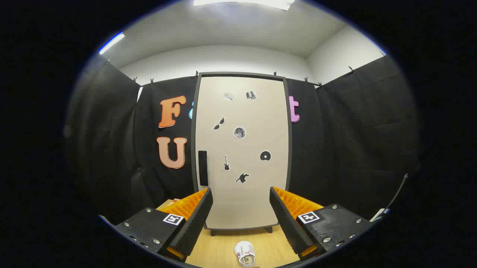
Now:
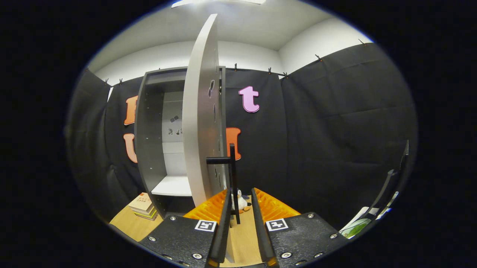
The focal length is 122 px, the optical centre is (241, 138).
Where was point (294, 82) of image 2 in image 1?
[329, 93]
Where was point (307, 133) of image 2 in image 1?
[342, 143]
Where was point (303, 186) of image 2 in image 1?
[334, 193]
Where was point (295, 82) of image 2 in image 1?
[330, 93]
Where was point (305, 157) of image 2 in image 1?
[339, 166]
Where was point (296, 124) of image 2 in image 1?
[332, 134]
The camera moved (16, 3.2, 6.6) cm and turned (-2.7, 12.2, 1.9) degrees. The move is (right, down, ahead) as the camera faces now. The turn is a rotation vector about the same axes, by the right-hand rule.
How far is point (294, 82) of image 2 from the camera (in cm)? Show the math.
Match in image 1: (329, 93)
Lens distortion: too large to triangulate
Estimated depth ≈ 103.3 cm
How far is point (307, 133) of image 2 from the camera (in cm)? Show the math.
Match in image 1: (342, 143)
Lens distortion: too large to triangulate
Estimated depth ≈ 98.5 cm
